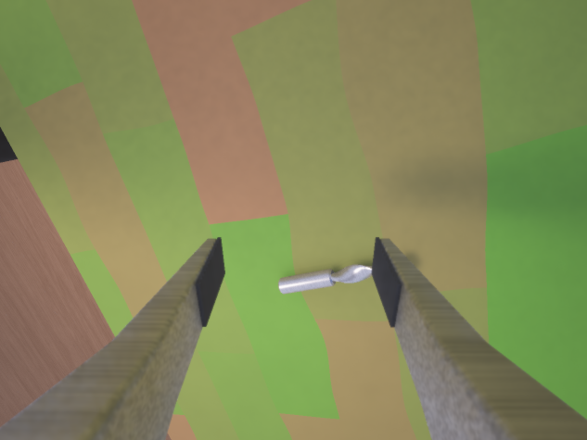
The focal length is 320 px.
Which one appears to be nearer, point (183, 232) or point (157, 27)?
point (157, 27)

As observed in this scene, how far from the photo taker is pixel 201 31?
0.17 metres

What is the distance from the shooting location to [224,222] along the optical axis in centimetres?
21.0

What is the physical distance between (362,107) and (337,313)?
131mm

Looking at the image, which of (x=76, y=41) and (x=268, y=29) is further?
(x=76, y=41)

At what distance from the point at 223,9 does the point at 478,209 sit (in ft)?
0.54

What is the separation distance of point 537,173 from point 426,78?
0.227 ft

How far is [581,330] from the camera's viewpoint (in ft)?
0.57

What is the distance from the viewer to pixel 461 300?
0.609 ft

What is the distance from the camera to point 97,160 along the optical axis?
21.9 cm

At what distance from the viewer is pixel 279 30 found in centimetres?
15.7

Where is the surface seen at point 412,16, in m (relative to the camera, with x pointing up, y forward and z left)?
(0.089, 0.140, -0.052)

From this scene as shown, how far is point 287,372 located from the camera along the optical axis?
249mm

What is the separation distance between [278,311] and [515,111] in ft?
0.59

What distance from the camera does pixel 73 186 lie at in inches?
9.24

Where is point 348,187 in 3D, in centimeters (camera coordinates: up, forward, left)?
(1.8, 17.8, -3.1)

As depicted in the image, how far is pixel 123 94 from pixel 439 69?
176 millimetres

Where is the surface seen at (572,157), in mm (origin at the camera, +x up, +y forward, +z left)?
(28, 144, -126)

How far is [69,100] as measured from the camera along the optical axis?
8.14 inches

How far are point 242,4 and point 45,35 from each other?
12.9 centimetres
